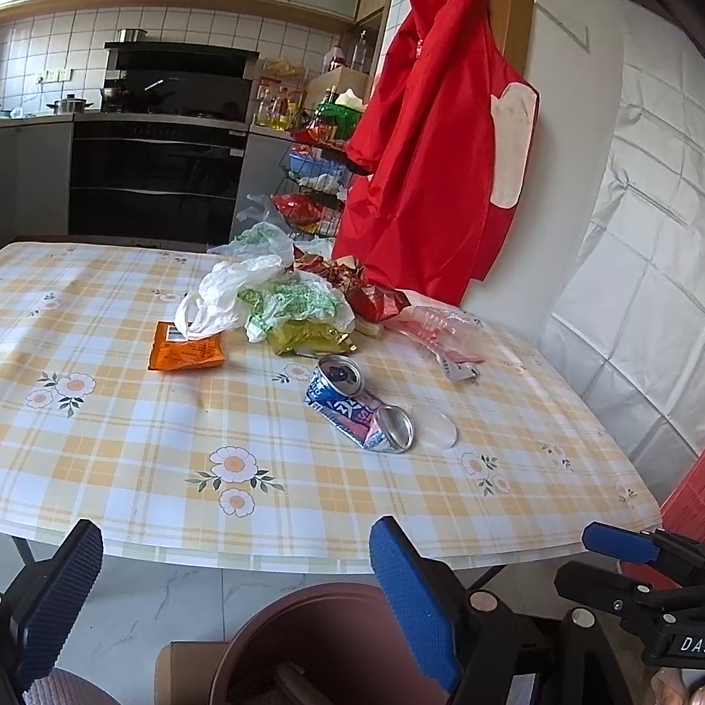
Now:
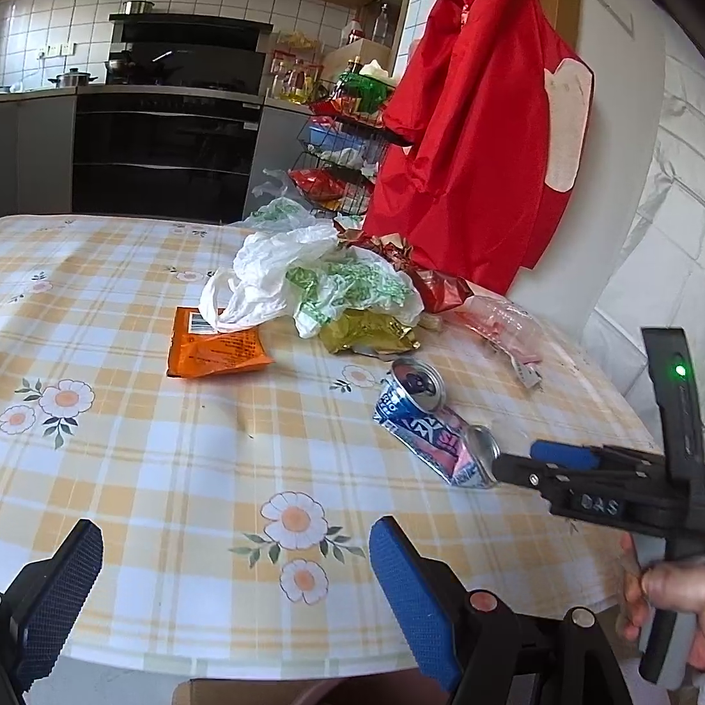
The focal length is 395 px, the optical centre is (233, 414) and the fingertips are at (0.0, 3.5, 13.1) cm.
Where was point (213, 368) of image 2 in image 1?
[183, 364]
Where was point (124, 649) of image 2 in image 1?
[110, 539]
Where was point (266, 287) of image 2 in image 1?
[222, 305]
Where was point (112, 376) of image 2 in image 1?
[109, 371]
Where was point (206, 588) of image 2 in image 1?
[167, 502]
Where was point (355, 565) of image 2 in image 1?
[276, 496]
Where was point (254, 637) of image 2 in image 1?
[198, 534]
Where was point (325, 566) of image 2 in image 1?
[253, 494]
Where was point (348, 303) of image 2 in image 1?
[288, 315]
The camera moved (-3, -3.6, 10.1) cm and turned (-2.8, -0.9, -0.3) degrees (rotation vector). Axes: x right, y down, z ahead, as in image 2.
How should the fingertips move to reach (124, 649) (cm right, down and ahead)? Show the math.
Match in image 1: (110, 539)
Lens distortion: too large to triangulate
Depth: about 15.1 cm
Right of the camera: about -4.9 cm
Down from the camera: about 10.6 cm
Offset = (right, down, depth) - fingertips = (-4.9, 10.6, 15.1) - (0.0, 3.5, 13.1) = (-4.9, 7.1, 2.0) cm
Between the fingers? no
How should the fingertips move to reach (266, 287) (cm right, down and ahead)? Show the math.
Match in image 1: (222, 305)
Lens distortion: small
Corrected for the turn = (222, 305) rotated by (2.8, 0.9, 0.3) degrees = (229, 284)
Shift in x = 229 - 266 = -37 px
Pixels from centre = 229 - 233 = -4 px
Depth = (focal length * move right - pixels from centre * move ahead) / shift = (395 * (-3) - (-4) * 10.1) / (-37) = (-1185 - (-40.4)) / (-37) = -1144.6 / (-37) = 30.9 cm
Right of the camera: about 2.7 cm
Down from the camera: about -10.3 cm
Offset = (right, down, depth) - fingertips = (2.7, -10.3, 30.9) - (0.0, 3.5, 13.1) = (2.7, -13.8, 17.8) cm
Between the fingers? no
